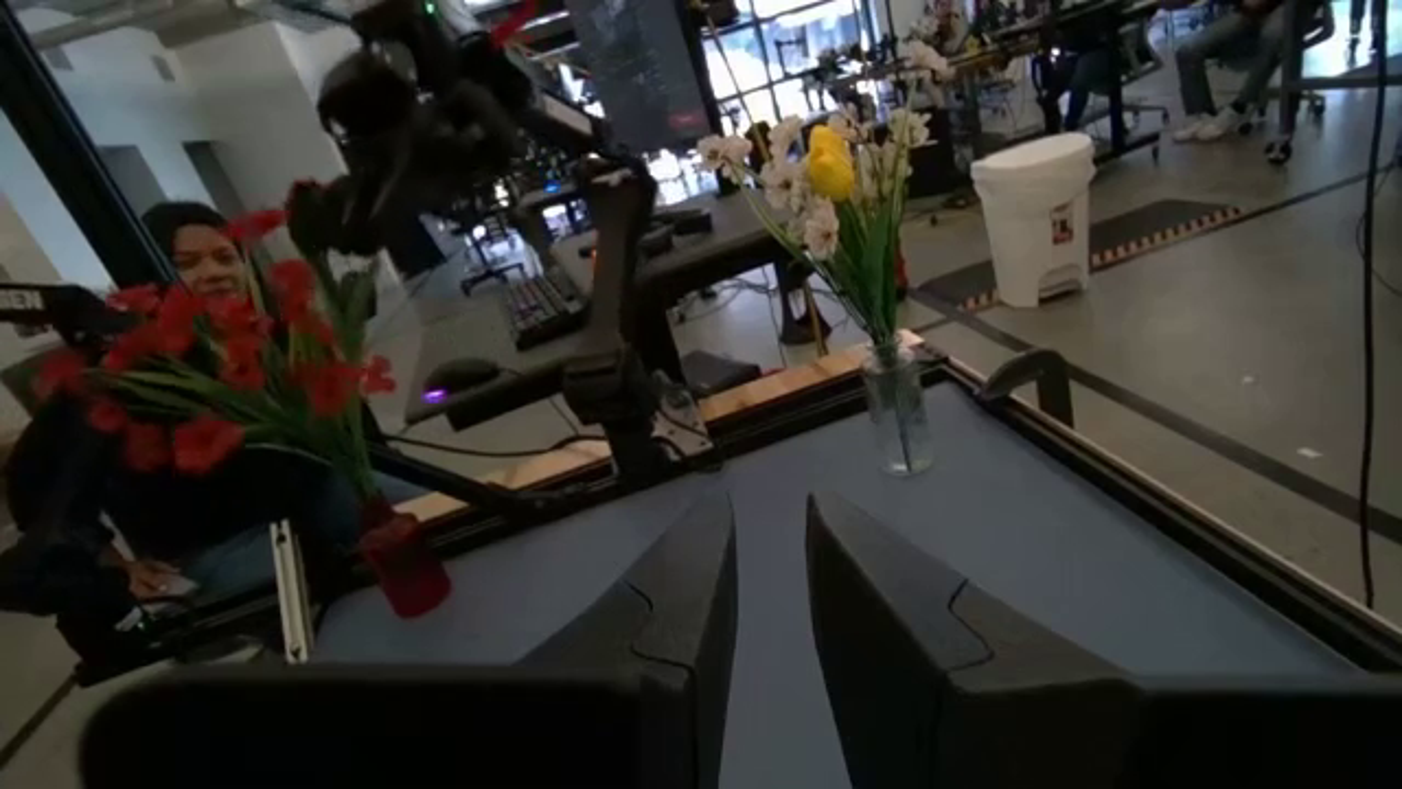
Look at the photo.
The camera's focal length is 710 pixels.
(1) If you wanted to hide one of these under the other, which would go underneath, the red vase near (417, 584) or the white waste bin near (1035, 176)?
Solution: The red vase
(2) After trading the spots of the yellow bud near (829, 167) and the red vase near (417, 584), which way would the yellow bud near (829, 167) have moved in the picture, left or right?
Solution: Left
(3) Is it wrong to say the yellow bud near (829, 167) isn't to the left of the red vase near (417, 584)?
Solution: No
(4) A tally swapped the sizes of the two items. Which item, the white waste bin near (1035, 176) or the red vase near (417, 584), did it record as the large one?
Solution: The red vase
